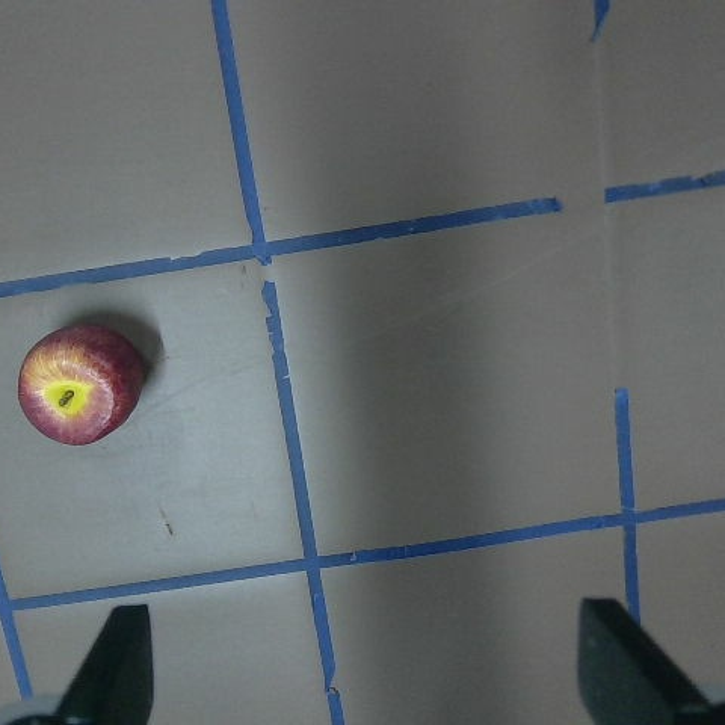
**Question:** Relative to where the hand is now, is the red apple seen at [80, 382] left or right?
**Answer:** Left

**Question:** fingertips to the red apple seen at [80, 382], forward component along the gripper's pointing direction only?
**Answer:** 0.279 m

